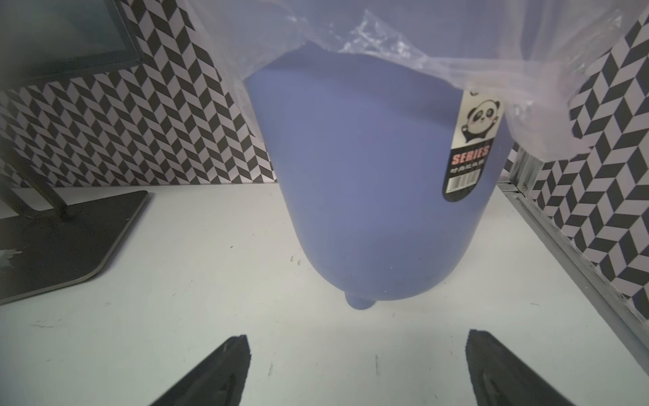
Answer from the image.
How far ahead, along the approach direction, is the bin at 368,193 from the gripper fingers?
Approx. 4.9 centimetres.
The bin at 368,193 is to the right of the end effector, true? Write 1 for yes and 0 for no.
1
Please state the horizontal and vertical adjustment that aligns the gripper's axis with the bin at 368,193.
Right 1.4 centimetres; up 4.2 centimetres.
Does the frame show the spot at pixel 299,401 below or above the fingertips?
Below.
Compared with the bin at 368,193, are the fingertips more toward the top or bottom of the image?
Bottom.
